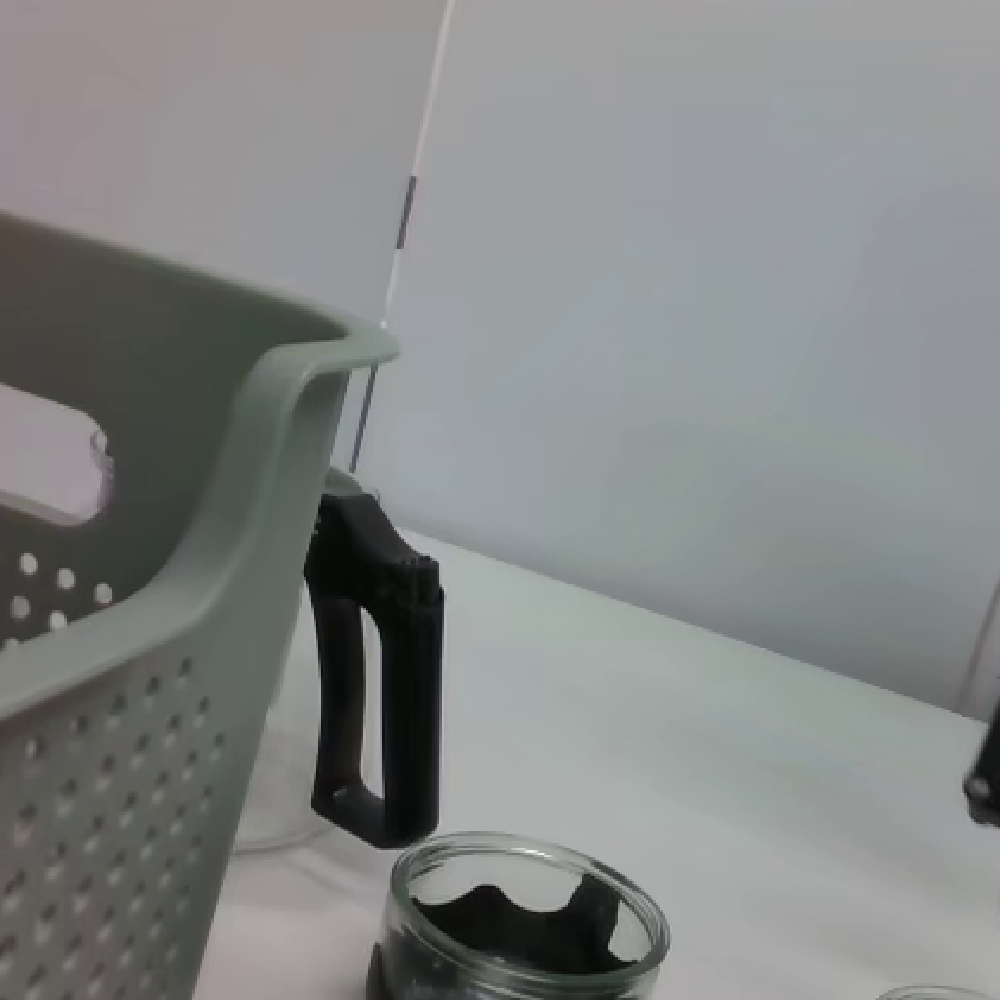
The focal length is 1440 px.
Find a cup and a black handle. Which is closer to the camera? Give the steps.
Cup: pixel (516, 956), depth ≈ 38.7 cm
Black handle: pixel (364, 568), depth ≈ 43.4 cm
Compare the depths: 38.7 < 43.4
Closer: cup
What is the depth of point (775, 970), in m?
0.49
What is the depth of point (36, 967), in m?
0.21
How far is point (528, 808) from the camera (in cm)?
55.6
